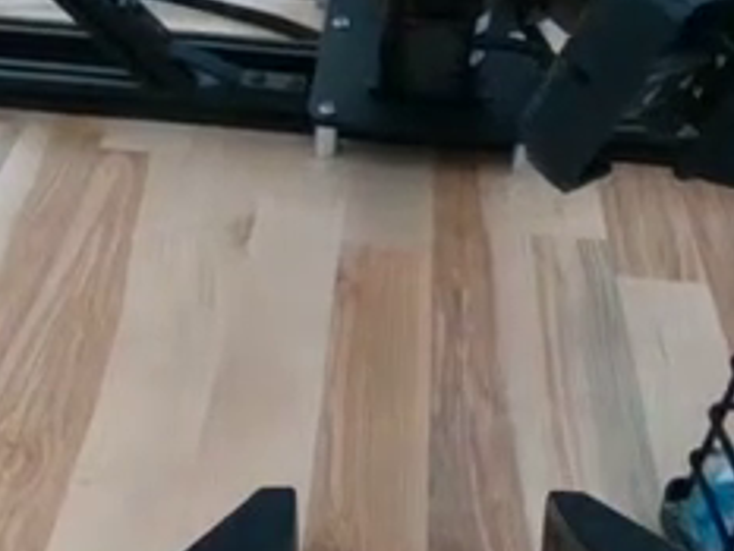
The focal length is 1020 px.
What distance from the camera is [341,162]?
21.64 inches

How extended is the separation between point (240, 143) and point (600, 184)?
0.193m

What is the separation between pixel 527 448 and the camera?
395 millimetres

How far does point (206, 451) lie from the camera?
380 millimetres

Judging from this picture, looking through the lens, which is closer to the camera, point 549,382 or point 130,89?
point 549,382

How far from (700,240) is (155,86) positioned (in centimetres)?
29.7

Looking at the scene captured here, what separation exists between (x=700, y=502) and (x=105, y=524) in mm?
205

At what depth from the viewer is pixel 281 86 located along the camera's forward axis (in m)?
0.564

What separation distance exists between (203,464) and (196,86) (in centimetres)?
25.4

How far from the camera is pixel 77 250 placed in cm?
47.2

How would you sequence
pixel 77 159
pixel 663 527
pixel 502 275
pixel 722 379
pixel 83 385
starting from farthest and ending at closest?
pixel 77 159 → pixel 502 275 → pixel 722 379 → pixel 83 385 → pixel 663 527

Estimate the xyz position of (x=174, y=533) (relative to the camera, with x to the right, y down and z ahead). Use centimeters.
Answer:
(-6.7, 9.0, 34.9)

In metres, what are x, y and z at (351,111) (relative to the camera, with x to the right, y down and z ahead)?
(-0.009, -0.085, 0.548)

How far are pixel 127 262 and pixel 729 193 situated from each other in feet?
1.040

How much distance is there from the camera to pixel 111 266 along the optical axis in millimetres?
463

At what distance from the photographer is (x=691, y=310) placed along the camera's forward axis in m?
0.472

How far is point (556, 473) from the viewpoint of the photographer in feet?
1.266

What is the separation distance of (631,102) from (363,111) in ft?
1.057

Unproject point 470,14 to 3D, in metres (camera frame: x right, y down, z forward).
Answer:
(0.052, -0.132, 0.535)

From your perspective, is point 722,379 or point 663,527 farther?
point 722,379

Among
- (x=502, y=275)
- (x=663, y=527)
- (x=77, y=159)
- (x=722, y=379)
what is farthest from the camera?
(x=77, y=159)

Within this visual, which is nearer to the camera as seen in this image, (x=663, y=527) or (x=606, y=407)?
(x=663, y=527)

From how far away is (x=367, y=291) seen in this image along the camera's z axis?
1.523 feet
